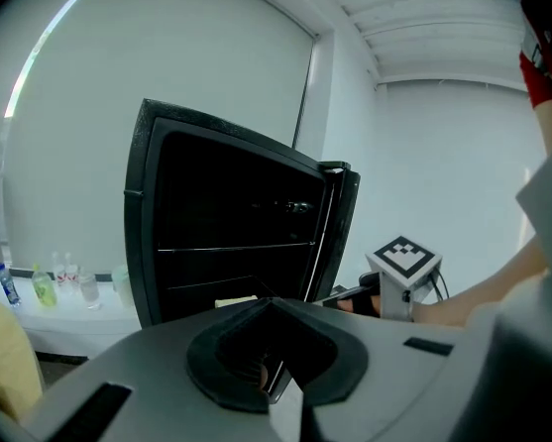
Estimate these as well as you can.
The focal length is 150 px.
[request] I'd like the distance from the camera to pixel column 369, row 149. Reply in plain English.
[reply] 140.1 cm from the camera.
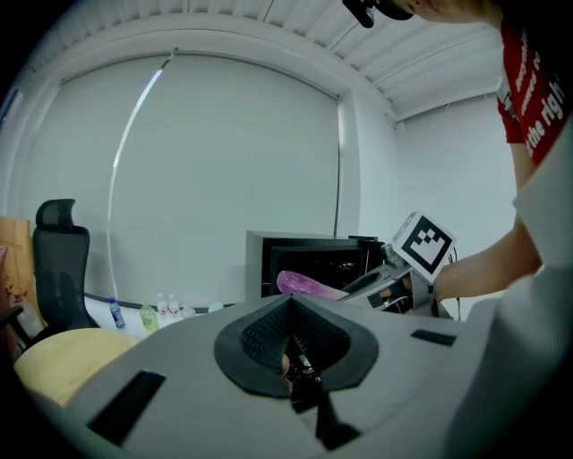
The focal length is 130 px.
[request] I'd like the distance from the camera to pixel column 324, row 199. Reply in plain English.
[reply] 112.6 cm from the camera.
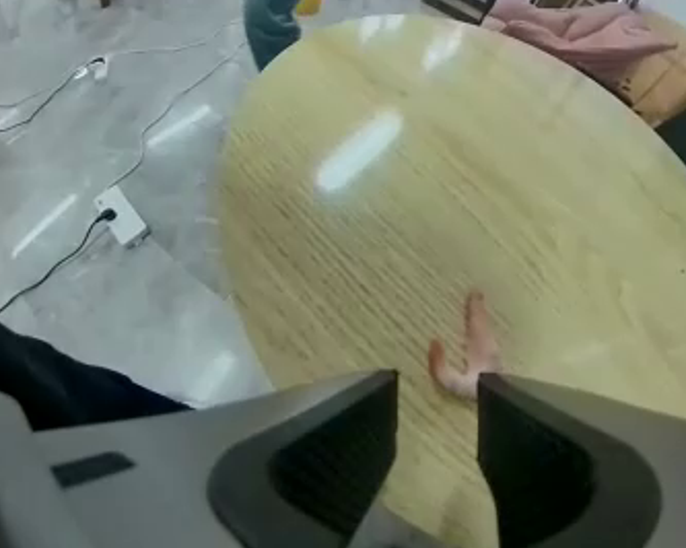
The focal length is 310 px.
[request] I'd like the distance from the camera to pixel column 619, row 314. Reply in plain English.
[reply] 15.7 cm from the camera.
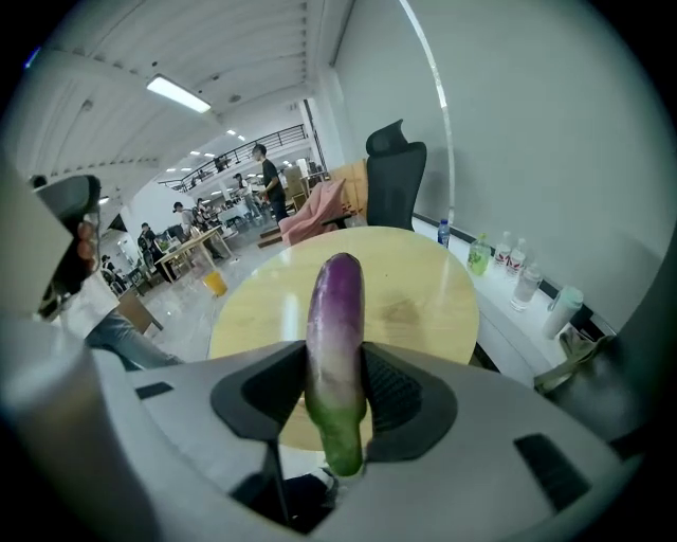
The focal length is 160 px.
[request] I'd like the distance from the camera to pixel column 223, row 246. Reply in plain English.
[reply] 316.3 cm from the camera.
